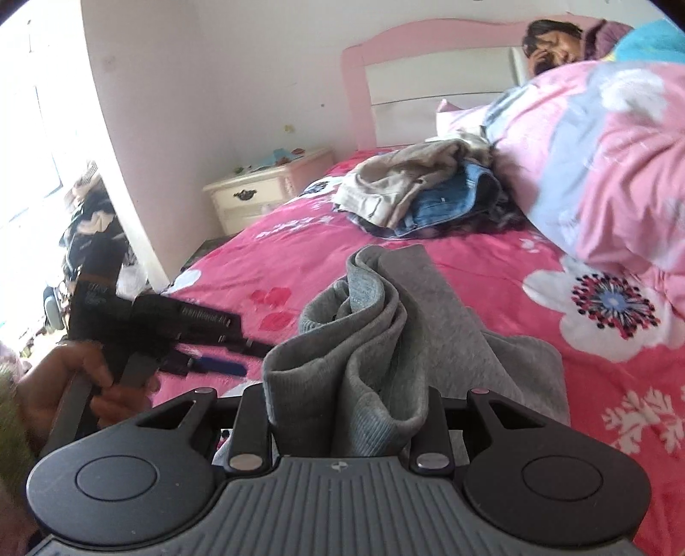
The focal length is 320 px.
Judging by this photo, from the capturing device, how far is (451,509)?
44 millimetres

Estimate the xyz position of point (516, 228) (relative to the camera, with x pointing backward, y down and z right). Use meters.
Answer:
(-0.471, -0.107, 0.286)

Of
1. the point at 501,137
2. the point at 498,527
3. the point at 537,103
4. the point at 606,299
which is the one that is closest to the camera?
the point at 498,527

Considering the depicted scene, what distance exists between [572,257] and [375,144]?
1070 millimetres

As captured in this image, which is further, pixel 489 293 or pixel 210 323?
pixel 489 293

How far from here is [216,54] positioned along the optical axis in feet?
4.283

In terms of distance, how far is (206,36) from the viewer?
4.093ft

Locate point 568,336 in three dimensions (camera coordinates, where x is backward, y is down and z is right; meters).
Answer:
(-0.270, 0.046, 0.231)

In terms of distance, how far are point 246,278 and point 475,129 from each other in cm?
58.2

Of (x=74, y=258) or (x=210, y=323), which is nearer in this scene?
(x=210, y=323)

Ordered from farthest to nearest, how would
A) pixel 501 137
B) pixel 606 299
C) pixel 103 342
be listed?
pixel 501 137 → pixel 606 299 → pixel 103 342

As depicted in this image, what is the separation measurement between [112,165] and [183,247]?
0.579 metres

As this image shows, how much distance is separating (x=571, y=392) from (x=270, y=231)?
66.1cm

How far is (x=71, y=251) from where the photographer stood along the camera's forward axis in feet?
4.152

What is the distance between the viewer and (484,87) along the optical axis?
924mm

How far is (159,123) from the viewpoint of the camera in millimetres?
1238

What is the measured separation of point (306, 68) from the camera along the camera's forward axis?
122.9cm

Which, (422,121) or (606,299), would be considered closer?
(606,299)

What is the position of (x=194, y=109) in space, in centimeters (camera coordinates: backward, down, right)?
(-137.4, -98.4, -80.9)

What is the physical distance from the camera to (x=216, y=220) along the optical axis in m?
1.589

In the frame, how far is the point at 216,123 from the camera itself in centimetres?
150.3

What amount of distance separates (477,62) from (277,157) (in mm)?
927

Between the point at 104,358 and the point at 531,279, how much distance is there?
45.6cm
